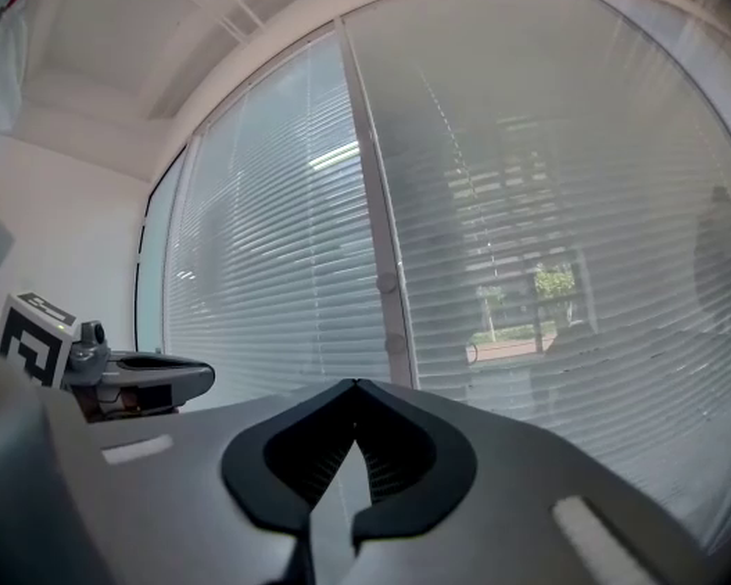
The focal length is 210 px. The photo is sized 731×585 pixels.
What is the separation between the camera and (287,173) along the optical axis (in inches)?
16.57

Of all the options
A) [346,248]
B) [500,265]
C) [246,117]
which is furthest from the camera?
[246,117]

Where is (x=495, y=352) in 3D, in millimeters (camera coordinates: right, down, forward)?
(166, 77, 238)

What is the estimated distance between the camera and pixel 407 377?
0.284 m

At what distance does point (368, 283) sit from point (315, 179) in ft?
0.811

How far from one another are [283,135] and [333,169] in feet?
0.798

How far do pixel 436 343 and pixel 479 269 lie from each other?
113mm

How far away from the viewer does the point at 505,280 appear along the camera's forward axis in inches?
9.37

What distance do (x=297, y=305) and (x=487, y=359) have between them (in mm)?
321

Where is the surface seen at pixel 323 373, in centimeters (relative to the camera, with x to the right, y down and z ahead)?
(-7.1, 14.0, 34.4)

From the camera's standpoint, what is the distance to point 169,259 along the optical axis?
67.9 cm

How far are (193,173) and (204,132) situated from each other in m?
0.277

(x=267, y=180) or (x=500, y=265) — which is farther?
(x=267, y=180)

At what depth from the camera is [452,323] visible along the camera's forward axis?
26.4 cm

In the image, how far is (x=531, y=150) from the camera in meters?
0.219

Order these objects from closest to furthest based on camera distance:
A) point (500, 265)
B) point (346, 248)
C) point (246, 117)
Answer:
point (500, 265), point (346, 248), point (246, 117)

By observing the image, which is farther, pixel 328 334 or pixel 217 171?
pixel 217 171

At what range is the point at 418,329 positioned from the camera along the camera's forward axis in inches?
11.13

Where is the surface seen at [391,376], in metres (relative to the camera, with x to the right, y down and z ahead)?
(0.039, 0.123, 0.294)

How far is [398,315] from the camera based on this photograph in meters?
0.295

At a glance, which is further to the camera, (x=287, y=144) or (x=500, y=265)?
(x=287, y=144)

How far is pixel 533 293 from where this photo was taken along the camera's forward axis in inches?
8.75

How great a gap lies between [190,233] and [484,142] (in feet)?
2.936
